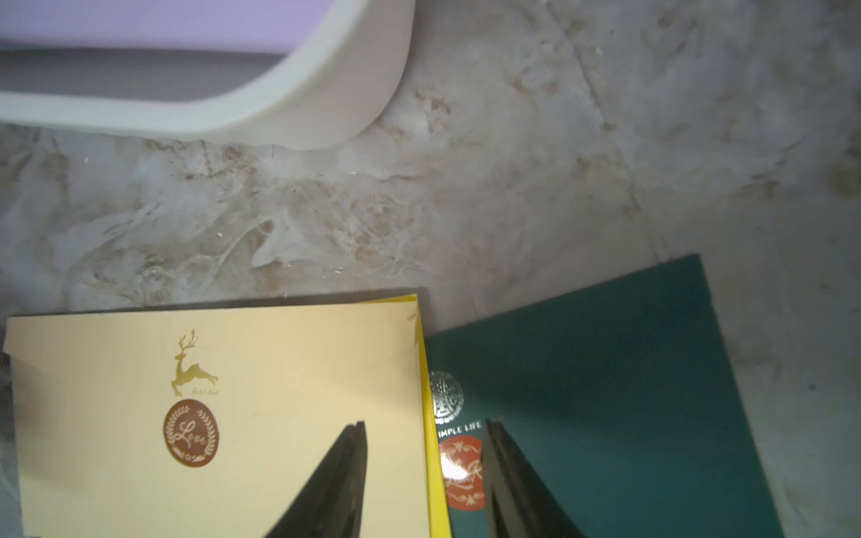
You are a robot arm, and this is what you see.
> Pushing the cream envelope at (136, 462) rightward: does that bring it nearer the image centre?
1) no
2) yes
2) yes
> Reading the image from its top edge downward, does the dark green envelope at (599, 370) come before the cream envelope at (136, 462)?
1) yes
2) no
1) yes
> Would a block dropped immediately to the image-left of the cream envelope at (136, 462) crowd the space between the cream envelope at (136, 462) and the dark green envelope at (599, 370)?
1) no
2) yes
1) no
